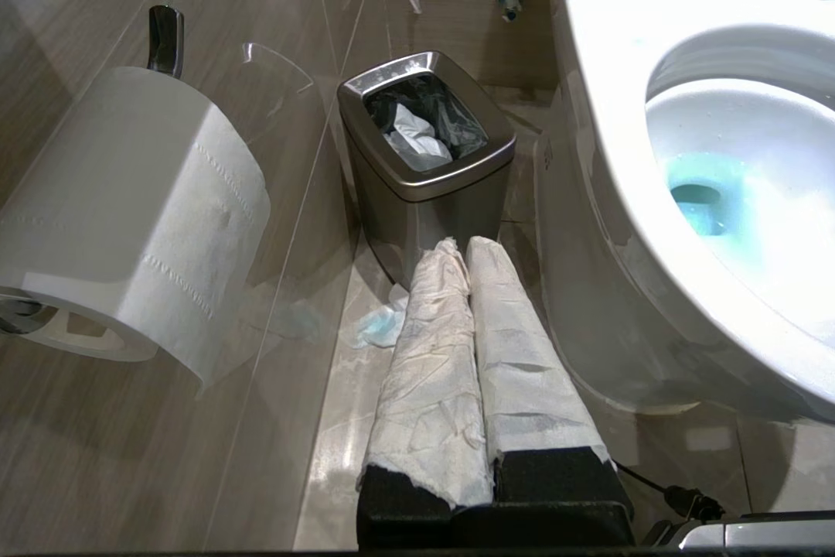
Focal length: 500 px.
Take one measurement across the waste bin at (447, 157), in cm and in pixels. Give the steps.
Actual size ≈ 23.1 cm
Edges: (357, 188), (514, 136)
Apparent size = √((514 - 357)² + (188 - 136)²) = 165 px
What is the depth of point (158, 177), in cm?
19.8
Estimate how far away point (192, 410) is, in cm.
41.4
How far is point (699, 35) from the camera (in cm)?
52.9
